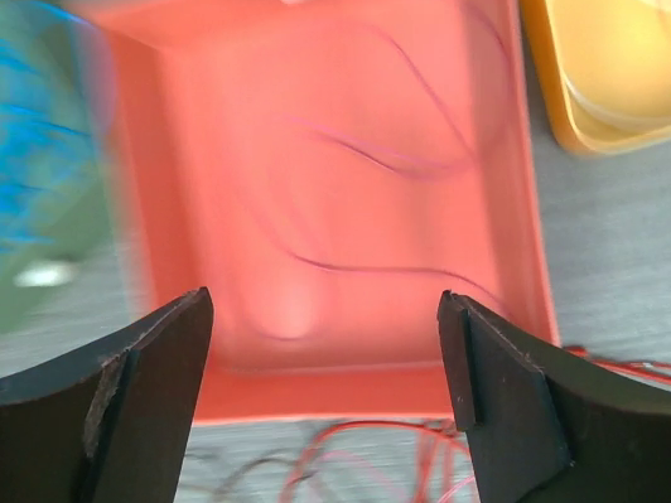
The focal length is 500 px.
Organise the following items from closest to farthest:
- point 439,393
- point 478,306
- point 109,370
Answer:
point 109,370
point 478,306
point 439,393

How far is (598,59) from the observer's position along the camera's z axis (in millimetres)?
218

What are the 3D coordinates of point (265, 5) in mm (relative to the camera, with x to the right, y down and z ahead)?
(-37, -130, 258)

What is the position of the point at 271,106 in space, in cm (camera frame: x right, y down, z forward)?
(-3.5, -8.0, 27.0)

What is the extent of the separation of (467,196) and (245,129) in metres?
0.127

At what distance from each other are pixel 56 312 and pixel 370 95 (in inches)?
10.06

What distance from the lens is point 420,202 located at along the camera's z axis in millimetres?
252

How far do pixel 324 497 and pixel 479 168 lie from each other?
0.672 ft

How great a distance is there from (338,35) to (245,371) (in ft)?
0.640

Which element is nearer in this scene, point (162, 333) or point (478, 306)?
point (162, 333)

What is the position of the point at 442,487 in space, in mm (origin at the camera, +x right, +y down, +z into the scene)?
(57, 127, 266)

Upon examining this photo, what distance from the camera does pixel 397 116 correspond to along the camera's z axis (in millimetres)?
250

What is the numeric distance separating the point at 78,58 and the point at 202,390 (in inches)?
7.86

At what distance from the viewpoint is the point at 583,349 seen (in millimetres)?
237

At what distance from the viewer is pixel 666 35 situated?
20.9 cm

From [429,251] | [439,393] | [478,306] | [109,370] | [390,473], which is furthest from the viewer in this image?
[390,473]

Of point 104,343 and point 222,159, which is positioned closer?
point 104,343

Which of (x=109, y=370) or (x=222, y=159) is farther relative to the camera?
(x=222, y=159)

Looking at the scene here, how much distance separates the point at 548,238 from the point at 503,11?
10.7cm

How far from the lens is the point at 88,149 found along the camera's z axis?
30.7 centimetres

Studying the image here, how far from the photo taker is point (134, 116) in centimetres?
24.8

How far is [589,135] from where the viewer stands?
8.79 inches

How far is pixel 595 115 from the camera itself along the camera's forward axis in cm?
22.2
